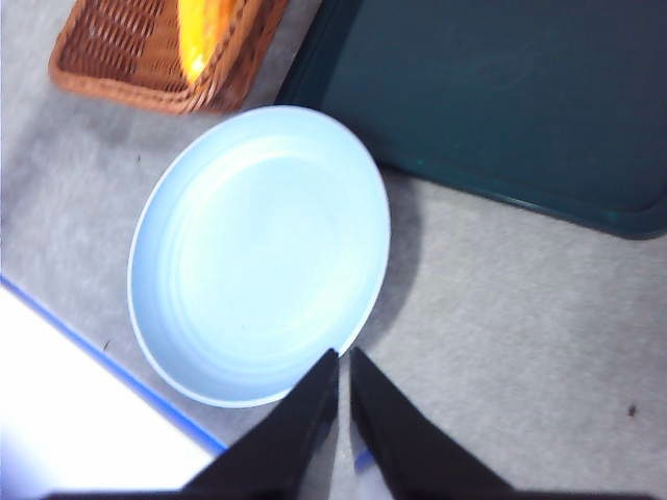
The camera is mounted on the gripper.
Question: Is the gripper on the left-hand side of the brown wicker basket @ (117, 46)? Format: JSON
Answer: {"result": false}

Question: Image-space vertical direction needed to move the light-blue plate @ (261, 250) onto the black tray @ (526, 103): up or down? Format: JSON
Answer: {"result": "up"}

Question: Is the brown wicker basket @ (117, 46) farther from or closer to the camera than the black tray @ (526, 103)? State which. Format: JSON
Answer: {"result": "farther"}

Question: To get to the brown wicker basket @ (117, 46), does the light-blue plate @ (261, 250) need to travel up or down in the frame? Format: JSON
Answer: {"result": "up"}

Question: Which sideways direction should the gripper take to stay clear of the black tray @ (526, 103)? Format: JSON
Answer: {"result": "left"}

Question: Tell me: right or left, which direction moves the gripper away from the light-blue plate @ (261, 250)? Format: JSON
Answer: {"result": "right"}

